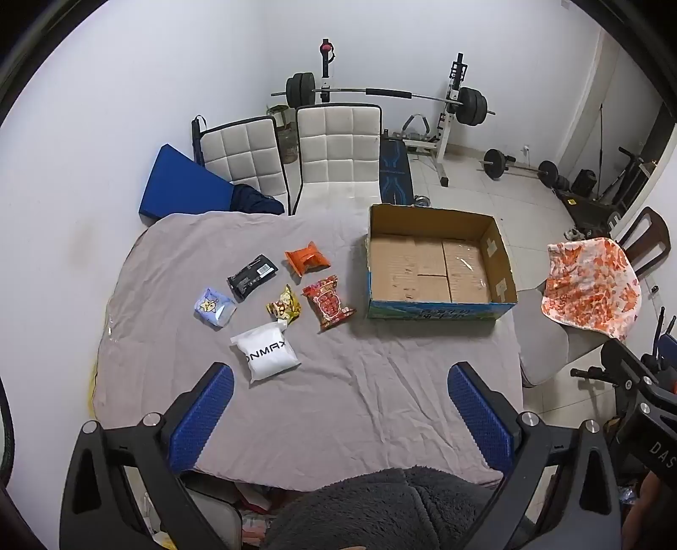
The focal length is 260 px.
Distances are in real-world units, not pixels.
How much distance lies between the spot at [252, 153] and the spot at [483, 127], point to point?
84 inches
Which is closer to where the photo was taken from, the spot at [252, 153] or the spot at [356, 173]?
the spot at [252, 153]
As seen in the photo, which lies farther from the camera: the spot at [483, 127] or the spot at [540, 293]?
the spot at [483, 127]
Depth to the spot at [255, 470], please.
16 inches
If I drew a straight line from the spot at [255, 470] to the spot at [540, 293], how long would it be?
49 inches
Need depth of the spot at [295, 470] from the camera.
16 inches
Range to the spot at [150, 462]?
2 inches
